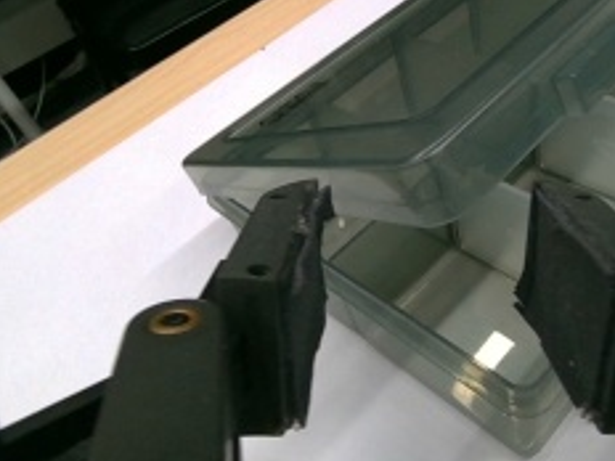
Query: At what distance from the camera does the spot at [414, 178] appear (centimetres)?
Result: 10.8
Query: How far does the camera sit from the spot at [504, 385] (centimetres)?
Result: 11.6
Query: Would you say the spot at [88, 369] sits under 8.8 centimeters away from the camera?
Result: no
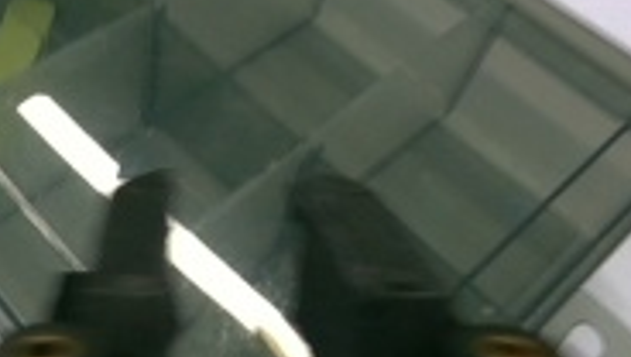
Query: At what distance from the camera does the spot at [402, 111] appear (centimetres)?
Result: 18.0
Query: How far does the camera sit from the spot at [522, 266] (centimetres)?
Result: 19.0
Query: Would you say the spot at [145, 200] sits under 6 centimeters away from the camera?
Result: no
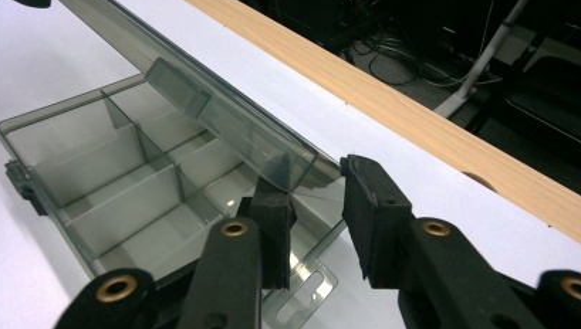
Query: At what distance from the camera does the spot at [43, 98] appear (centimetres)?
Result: 27.1
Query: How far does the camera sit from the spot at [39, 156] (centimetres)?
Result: 22.0
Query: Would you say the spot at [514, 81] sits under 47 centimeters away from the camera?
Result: no
